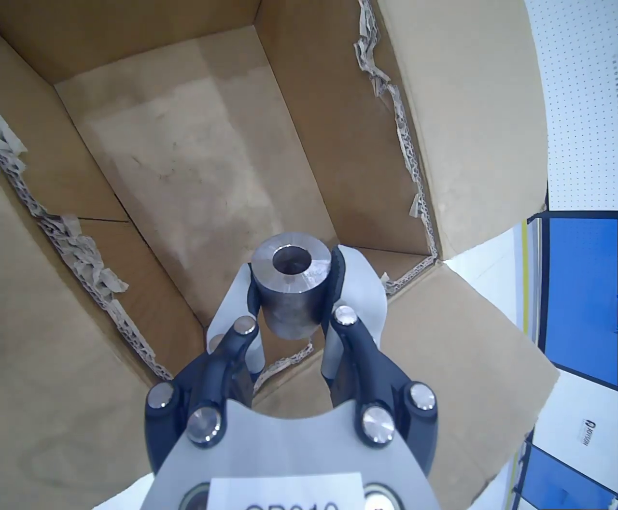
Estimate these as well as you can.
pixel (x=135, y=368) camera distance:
13 cm
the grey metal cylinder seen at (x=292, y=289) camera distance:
10 cm
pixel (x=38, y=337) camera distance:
11 cm
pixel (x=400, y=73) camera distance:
17 cm
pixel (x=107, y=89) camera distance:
22 cm
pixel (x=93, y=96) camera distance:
21 cm
